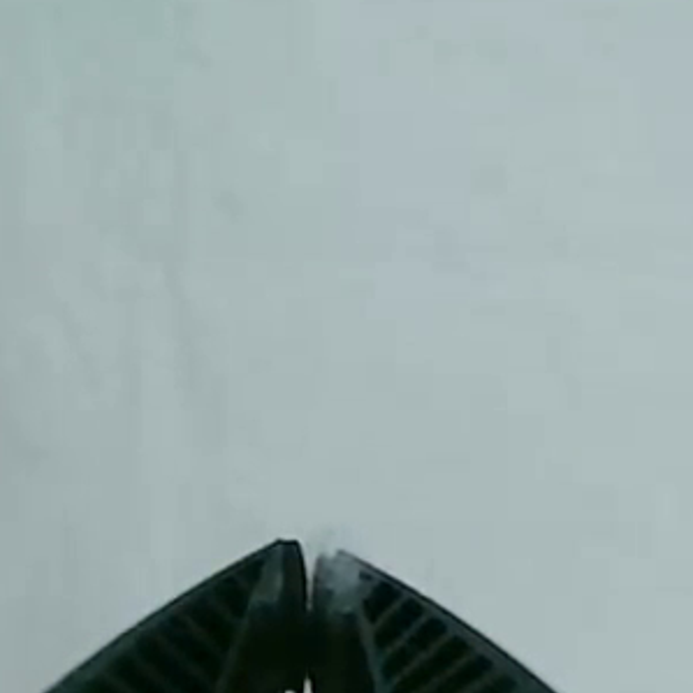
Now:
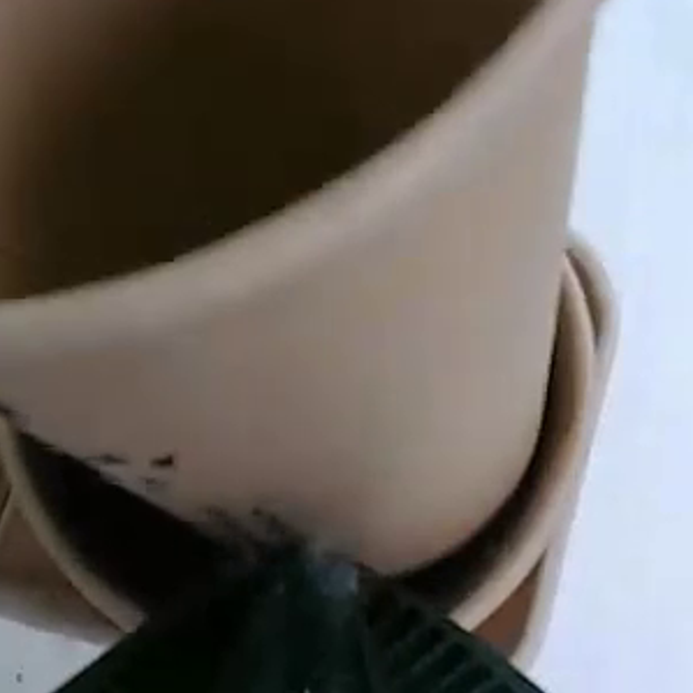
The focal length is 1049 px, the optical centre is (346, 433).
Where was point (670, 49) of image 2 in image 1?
out of view
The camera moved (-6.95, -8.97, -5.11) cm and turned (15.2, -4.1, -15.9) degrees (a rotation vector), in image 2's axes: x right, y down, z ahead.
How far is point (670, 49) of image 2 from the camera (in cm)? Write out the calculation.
Same point in image 1: out of view, so can't triangulate
Estimated depth: about 32.8 cm
